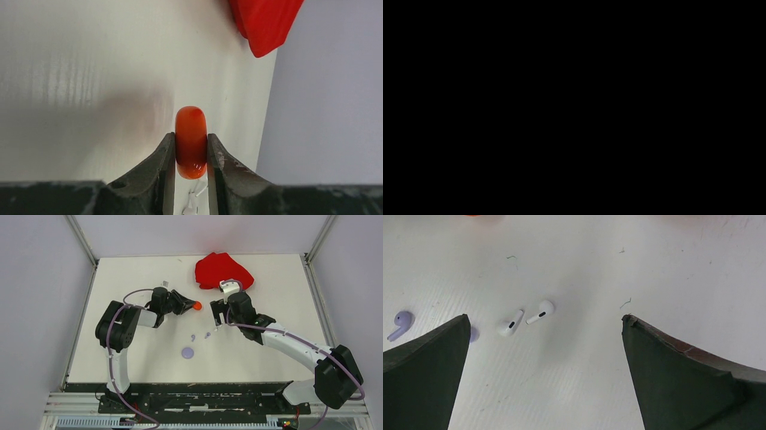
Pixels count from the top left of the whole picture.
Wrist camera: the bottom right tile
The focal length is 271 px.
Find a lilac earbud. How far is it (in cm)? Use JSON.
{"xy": [400, 325], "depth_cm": 27.0}
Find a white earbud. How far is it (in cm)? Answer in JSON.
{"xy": [512, 322], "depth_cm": 27.7}
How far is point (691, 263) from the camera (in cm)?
31.0
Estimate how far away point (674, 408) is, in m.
0.090
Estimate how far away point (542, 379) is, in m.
0.281
